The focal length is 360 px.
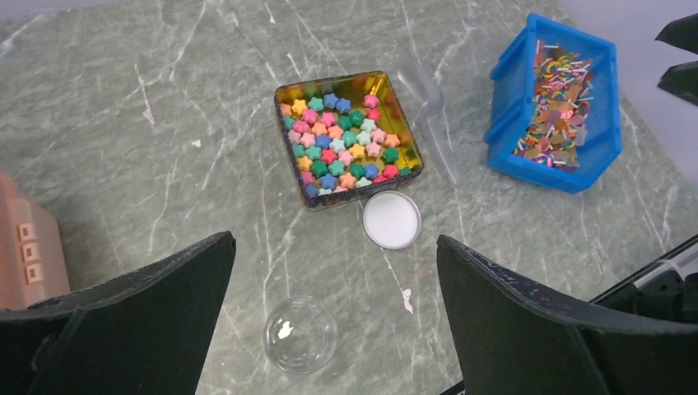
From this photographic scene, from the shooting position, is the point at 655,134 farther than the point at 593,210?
Yes

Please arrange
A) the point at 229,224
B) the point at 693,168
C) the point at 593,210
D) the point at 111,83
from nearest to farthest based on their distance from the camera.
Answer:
the point at 229,224 < the point at 111,83 < the point at 593,210 < the point at 693,168

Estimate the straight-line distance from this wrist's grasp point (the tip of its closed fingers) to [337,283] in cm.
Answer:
33.2

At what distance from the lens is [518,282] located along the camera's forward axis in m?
0.092

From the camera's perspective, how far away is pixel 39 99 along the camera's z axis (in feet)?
1.544

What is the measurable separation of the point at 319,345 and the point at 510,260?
12.00 inches

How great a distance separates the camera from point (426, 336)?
1.535 feet

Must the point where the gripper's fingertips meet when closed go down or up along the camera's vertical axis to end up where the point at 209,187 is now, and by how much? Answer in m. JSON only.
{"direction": "up", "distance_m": 0.034}

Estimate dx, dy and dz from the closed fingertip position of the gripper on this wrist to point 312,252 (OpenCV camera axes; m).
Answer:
(-0.042, 0.053, 0.326)

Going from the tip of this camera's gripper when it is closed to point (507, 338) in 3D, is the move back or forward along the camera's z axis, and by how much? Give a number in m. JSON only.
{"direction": "back", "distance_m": 0.067}

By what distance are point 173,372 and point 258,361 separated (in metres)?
0.358

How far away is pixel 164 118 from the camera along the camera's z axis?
49.6 cm

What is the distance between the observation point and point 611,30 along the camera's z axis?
2.268ft

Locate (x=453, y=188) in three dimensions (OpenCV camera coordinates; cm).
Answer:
(16.2, -1.8, 54.5)

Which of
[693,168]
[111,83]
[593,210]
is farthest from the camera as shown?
[693,168]

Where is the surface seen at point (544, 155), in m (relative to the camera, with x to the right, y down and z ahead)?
(0.306, -0.068, 0.550)

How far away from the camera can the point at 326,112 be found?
1.780ft

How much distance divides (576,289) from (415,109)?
1.224 feet

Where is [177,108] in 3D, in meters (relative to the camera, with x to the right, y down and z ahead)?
(-0.244, -0.131, 0.504)

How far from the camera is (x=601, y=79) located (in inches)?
21.96

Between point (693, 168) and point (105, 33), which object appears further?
point (693, 168)

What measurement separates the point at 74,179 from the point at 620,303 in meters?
0.787

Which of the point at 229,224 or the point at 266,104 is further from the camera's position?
the point at 266,104

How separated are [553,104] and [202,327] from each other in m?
0.611

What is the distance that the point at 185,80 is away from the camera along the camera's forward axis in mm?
521

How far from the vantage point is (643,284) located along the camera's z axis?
1.829 ft

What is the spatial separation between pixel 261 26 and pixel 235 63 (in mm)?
85
